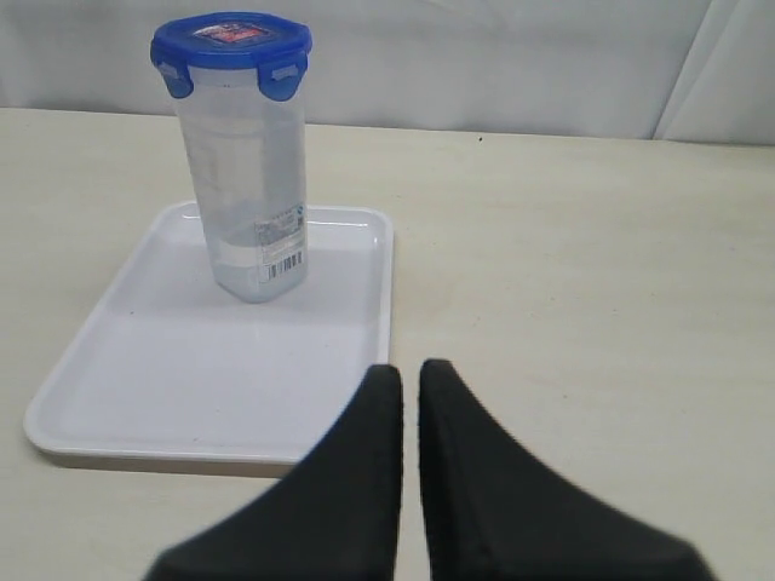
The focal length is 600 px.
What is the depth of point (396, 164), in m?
0.634
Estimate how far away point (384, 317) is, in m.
0.416
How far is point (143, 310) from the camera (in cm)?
42.2
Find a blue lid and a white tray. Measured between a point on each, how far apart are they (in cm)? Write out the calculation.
Blue lid: at (229, 44), depth ≈ 32.3 cm
White tray: at (133, 386), depth ≈ 36.5 cm
Gap in the image plane ≈ 20.5 cm
Depth gap = 36.5 − 32.3 = 4.2 cm
Straight-line distance = √(gap in the image plane² + depth gap²) = √(20.5² + 4.2²) = 20.9 cm
